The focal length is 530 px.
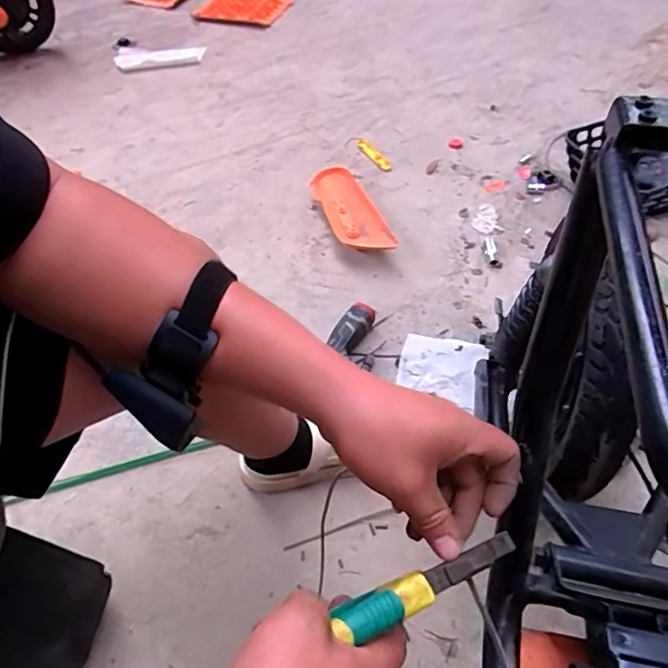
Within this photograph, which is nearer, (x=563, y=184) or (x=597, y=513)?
(x=597, y=513)

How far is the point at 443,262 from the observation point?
1214mm

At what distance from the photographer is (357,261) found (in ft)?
3.982

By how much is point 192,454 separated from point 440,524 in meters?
0.675

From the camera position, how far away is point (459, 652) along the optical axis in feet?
2.372

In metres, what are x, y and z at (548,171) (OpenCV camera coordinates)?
(0.563, -0.426, 1.388)

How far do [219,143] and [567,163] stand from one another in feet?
3.220

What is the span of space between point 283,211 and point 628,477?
0.957 metres

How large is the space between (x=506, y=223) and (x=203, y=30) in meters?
1.552

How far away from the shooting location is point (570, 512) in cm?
53.0

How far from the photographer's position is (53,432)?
0.437 m

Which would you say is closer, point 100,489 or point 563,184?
point 100,489

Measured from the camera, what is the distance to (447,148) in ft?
4.929

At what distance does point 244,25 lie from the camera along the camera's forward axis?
2037 millimetres

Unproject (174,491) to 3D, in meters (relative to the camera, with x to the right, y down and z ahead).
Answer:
(-0.269, 0.266, 0.891)

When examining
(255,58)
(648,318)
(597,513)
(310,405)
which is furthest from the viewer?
(255,58)

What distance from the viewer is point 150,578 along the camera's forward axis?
32.13 inches

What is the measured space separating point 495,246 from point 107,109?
1.346 meters

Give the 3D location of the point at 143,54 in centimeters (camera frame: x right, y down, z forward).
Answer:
(-71.1, -104.0, 196.7)

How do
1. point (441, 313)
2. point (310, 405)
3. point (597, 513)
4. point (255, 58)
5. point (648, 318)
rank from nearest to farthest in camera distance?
point (648, 318) → point (310, 405) → point (597, 513) → point (441, 313) → point (255, 58)

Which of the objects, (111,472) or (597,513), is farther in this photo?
(111,472)

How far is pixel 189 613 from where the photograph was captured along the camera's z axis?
778mm

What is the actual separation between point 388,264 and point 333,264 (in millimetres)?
127
